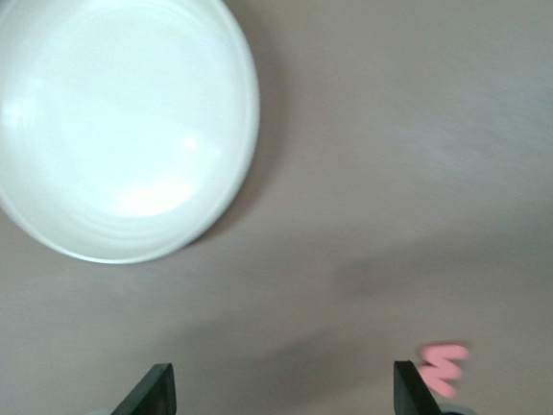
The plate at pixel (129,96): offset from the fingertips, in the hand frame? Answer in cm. Left: 11.4 centimetres / up: 14.3 centimetres / forward: 11.2 centimetres.
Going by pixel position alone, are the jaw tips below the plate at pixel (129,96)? Yes.
